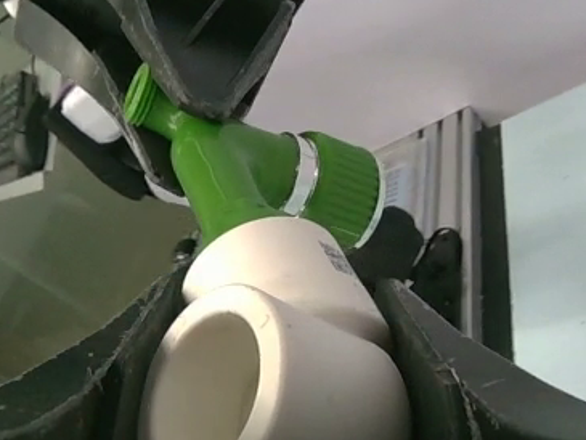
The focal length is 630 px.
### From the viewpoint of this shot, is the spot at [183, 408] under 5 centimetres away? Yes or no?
no

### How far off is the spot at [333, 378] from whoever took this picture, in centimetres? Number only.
9.2

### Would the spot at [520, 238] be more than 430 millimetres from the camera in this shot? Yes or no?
yes

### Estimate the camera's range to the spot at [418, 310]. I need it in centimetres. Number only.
11.5

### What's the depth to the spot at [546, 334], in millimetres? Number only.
533

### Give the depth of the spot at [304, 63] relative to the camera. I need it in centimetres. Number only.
80.9

